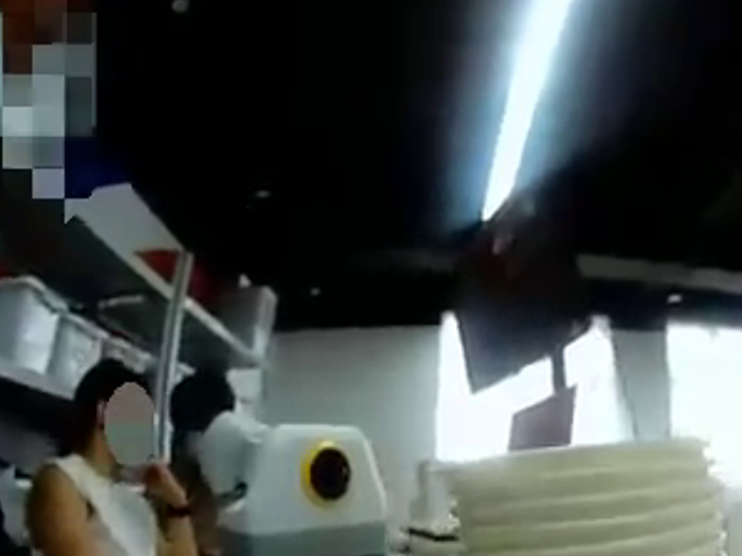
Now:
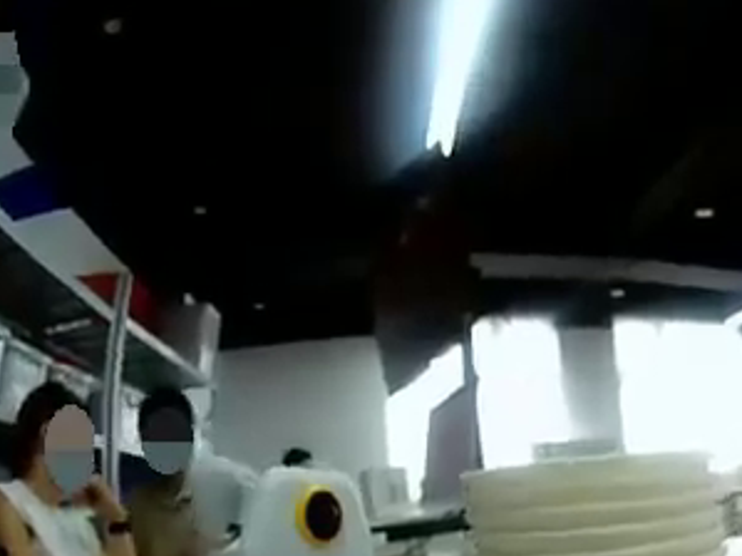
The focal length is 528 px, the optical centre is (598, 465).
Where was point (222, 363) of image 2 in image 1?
[276, 345]
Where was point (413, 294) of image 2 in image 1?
[509, 300]
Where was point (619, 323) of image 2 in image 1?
[672, 328]
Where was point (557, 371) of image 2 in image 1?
[610, 372]
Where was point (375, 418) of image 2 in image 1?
[430, 409]
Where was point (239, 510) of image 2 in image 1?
moved
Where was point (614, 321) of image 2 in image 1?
[668, 325]
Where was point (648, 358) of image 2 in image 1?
[701, 364]
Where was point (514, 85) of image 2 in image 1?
[589, 88]
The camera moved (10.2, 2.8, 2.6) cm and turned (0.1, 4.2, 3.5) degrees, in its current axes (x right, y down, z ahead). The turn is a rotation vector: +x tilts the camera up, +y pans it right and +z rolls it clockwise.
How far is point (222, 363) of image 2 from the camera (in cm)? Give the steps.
Same point in image 1: (276, 345)
Lens distortion: too large to triangulate
Depth by eye ≈ 416.3 cm
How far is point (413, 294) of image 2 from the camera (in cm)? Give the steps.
Same point in image 1: (509, 300)
Lens distortion: too large to triangulate
Depth by eye ≈ 98.9 cm
